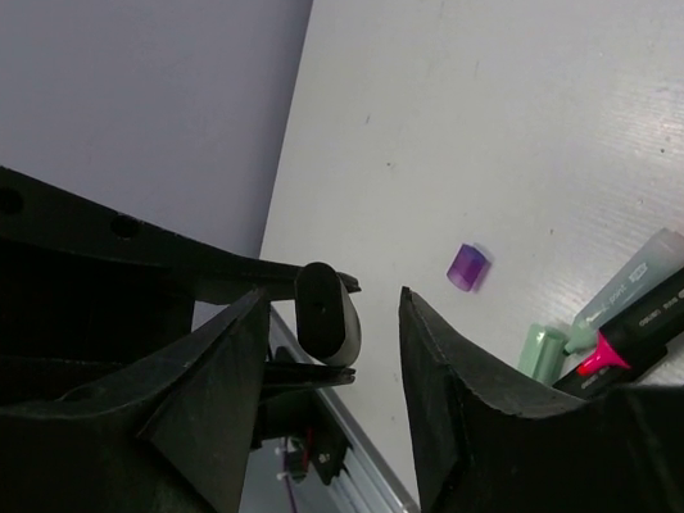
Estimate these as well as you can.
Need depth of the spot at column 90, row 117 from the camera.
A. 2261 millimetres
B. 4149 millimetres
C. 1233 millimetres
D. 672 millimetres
D
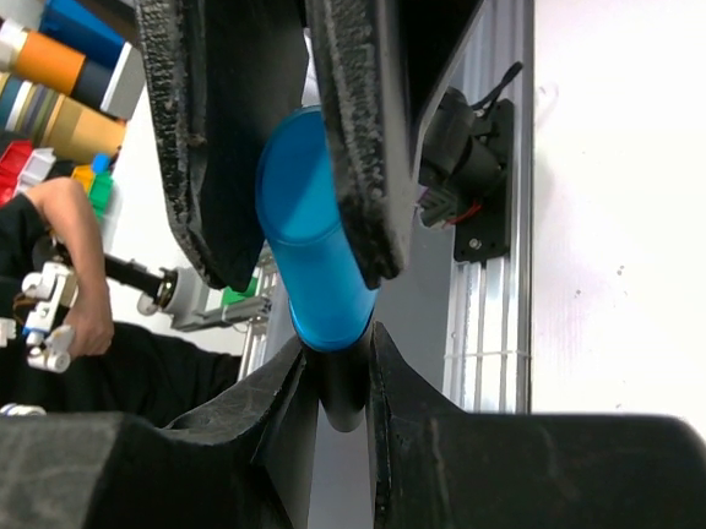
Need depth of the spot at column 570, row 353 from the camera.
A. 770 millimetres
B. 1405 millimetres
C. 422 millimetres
C
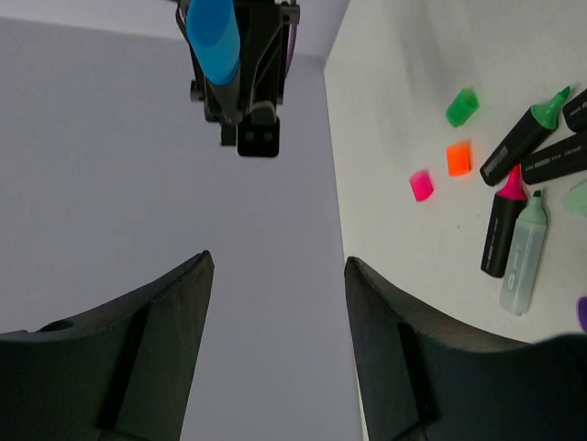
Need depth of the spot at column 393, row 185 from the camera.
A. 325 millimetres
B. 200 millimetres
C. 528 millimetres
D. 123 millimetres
C
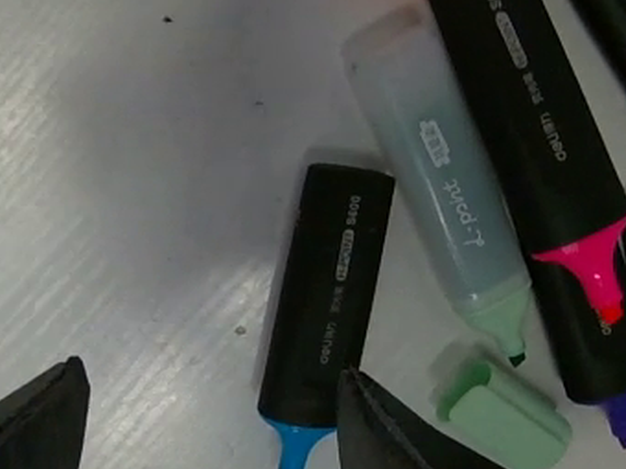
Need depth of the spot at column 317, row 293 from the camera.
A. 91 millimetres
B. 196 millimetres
B
